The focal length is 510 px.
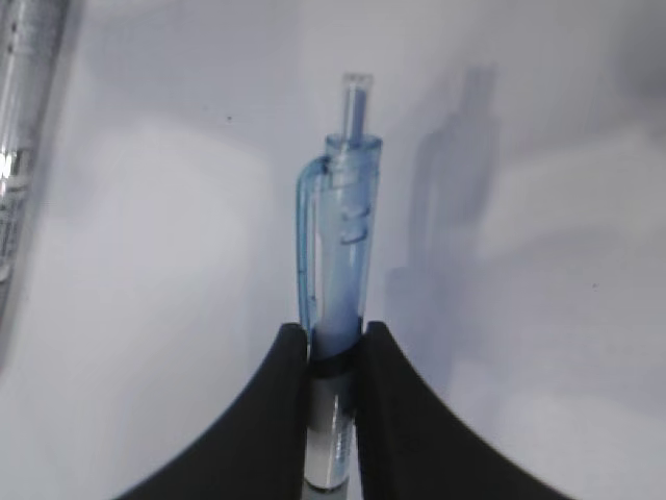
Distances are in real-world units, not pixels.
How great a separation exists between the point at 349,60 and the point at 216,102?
0.116ft

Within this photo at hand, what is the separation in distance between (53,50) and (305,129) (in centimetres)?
6.5

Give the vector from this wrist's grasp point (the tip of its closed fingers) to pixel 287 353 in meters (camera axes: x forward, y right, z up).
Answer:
(-0.021, -0.008, 0.001)

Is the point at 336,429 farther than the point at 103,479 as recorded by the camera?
No

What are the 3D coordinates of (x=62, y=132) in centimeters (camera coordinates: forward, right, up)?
(13.7, -7.3, 2.6)

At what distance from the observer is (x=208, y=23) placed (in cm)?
12.5

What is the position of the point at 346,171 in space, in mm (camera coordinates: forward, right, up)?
(95, 2, 11)

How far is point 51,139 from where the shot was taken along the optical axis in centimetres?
13.8

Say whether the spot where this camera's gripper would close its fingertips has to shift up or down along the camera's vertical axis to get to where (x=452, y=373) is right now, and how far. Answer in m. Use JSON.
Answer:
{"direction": "down", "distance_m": 0.020}

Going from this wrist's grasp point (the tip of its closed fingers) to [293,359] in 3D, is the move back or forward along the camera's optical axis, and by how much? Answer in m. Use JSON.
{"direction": "back", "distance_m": 0.023}

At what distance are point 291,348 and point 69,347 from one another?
0.323 feet

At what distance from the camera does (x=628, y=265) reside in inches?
5.68

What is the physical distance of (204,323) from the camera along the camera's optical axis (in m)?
0.158

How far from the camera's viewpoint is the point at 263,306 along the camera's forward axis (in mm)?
155

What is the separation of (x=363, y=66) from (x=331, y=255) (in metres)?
0.053

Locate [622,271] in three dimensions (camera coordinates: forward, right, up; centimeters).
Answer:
(14.5, 8.1, -1.2)

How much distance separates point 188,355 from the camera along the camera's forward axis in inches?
6.41

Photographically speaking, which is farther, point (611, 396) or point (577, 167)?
point (611, 396)

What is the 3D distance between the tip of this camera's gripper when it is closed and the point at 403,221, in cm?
4.0

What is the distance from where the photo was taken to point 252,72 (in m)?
0.129

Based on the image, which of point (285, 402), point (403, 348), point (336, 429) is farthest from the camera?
point (403, 348)

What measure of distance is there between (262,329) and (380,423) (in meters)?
0.083

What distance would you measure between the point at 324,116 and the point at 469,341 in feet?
0.265

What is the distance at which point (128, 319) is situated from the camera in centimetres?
15.9

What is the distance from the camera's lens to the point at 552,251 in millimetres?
144

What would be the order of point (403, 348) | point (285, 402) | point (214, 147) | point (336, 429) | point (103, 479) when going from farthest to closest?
point (103, 479)
point (403, 348)
point (214, 147)
point (336, 429)
point (285, 402)

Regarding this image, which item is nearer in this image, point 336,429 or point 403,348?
point 336,429
